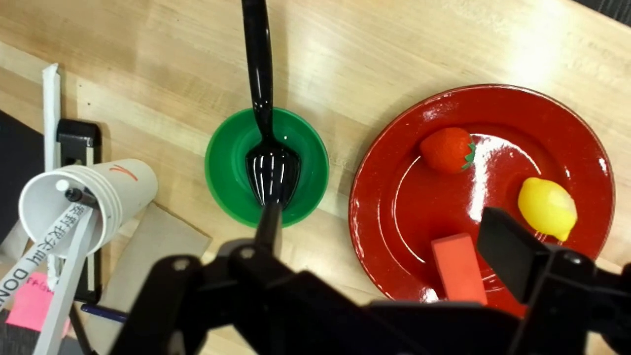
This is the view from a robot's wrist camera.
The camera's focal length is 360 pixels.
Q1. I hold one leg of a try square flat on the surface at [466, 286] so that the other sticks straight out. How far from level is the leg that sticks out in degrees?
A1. 86

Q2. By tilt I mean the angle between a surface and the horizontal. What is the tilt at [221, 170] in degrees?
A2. 56

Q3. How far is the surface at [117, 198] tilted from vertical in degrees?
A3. 6

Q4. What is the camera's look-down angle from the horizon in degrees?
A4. 75

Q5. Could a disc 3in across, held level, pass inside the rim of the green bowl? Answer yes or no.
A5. Yes

